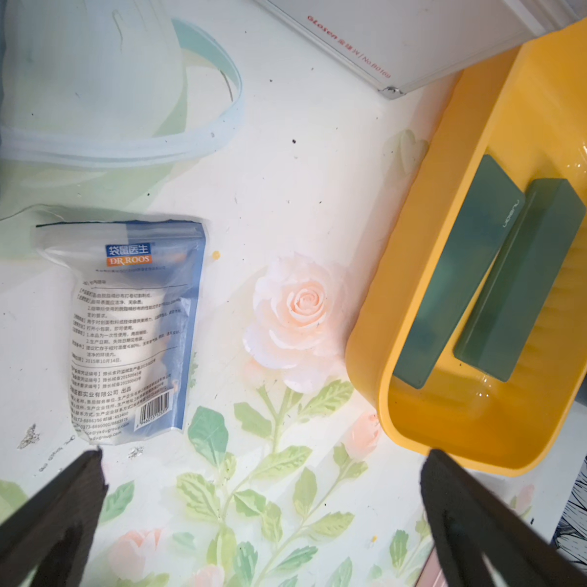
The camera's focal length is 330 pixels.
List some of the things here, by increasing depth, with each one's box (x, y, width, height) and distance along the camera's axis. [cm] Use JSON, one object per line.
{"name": "blue white plastic pouch", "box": [34, 221, 171, 223], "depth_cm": 19.6}
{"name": "dark green block", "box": [394, 155, 130, 234], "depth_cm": 29.6}
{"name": "dark green block", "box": [454, 179, 132, 203], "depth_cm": 33.4}

